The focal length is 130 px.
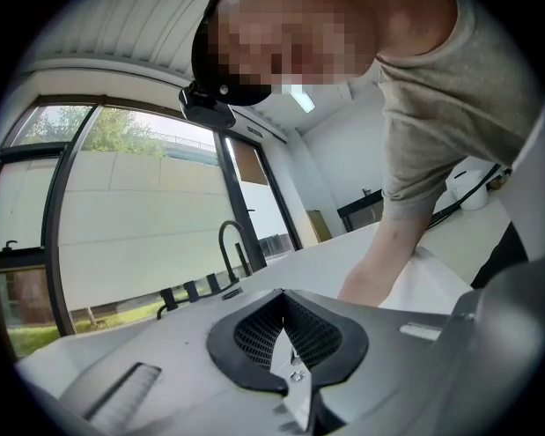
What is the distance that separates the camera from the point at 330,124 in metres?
2.175

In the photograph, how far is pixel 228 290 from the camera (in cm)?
53.7

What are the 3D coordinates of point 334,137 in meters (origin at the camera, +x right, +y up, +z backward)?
(1.160, 1.524, -2.158)

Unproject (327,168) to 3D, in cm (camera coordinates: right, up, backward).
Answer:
(102.7, 92.0, -227.5)

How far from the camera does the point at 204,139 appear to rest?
145.1cm

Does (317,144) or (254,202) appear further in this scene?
(317,144)

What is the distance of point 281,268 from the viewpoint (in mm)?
717

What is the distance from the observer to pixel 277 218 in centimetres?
187.0

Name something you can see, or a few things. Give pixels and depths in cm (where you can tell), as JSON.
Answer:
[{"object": "curved black faucet", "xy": [223, 251], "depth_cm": 62.0}, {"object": "large black-framed window", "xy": [125, 212]}]

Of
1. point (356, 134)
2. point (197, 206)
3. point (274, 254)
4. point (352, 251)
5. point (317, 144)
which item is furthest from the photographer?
point (317, 144)

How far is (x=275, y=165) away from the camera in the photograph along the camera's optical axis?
7.080 ft

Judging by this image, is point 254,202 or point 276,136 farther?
point 276,136

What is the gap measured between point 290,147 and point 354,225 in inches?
76.21

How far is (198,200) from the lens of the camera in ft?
3.737

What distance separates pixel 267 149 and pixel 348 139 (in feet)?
4.901

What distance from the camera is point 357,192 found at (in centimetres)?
199.6

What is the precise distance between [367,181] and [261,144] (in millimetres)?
1989

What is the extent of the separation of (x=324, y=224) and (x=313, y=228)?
434 mm
